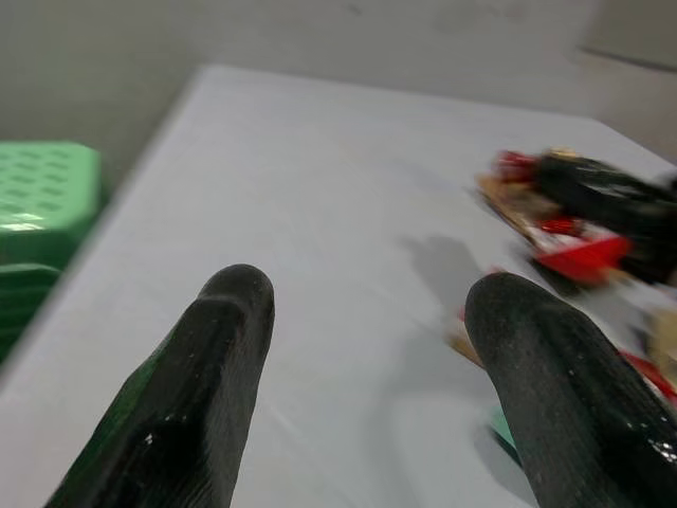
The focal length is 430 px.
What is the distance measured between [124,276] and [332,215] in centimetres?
16.3

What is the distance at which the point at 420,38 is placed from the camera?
839mm

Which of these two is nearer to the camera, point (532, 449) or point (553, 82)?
point (532, 449)

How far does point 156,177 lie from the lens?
0.359 m

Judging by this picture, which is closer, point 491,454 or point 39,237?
point 491,454

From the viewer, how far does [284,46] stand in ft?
2.836

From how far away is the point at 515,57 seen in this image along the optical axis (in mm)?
841

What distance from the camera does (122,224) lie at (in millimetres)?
296

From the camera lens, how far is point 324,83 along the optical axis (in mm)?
853

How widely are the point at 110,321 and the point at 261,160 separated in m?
0.238

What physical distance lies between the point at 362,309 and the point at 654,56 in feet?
3.139

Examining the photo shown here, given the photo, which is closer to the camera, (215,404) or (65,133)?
(215,404)

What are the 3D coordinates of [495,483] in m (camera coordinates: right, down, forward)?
(0.067, 0.100, 0.186)

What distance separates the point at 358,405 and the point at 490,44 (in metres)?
0.841

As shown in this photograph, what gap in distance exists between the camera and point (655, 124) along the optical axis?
3.031ft

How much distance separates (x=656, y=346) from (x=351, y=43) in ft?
2.538

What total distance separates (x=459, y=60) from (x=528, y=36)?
13.7 cm

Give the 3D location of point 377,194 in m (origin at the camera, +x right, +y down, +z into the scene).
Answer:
(0.032, -0.056, 0.399)

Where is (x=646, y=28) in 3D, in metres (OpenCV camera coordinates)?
(0.594, -0.443, 0.832)

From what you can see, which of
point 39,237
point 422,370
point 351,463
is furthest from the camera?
point 39,237

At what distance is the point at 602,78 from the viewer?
865mm

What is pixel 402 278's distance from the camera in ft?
0.976

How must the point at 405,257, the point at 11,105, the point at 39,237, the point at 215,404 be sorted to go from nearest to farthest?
1. the point at 215,404
2. the point at 405,257
3. the point at 39,237
4. the point at 11,105
